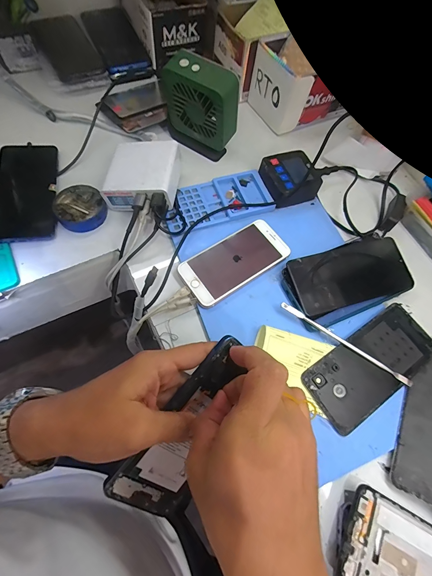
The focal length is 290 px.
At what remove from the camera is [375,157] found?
44.2cm

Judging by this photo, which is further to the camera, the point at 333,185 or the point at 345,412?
the point at 333,185

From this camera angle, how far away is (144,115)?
1.521 feet

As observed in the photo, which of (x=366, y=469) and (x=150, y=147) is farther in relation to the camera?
(x=150, y=147)

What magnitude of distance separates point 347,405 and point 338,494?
8.3 centimetres

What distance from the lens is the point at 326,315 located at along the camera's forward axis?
345mm

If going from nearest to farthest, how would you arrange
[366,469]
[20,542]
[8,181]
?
[20,542]
[366,469]
[8,181]

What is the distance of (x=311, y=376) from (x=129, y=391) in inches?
7.66

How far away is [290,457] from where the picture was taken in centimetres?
16.9

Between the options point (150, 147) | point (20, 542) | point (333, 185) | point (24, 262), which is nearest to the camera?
point (20, 542)

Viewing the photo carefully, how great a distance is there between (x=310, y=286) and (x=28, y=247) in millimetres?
352

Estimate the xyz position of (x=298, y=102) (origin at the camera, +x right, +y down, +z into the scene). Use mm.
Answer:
(126, -285, 446)

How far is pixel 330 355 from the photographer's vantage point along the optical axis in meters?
0.321

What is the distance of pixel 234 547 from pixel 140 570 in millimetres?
167

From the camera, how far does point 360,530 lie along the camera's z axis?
0.824 feet

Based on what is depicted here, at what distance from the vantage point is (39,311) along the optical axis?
409 millimetres

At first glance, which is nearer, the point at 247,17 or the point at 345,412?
the point at 345,412

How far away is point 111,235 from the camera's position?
1.231 feet

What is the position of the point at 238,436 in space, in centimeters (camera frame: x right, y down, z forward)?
(1.3, 8.6, 16.9)

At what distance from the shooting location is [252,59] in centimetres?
45.7

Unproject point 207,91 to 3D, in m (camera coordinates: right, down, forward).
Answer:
(-0.011, -0.247, 0.363)
